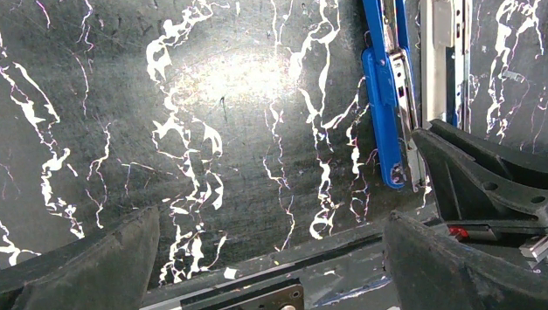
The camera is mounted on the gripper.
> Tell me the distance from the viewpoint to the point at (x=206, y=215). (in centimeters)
Approximately 33 cm.
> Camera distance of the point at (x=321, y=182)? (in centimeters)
Its depth is about 36 cm.
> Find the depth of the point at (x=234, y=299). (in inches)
It's roughly 15 in from the lens.
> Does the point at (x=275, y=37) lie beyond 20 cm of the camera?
Yep.
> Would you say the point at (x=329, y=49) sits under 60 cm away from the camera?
Yep.
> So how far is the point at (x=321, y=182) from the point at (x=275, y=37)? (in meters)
Roughly 0.14 m in a straight line.
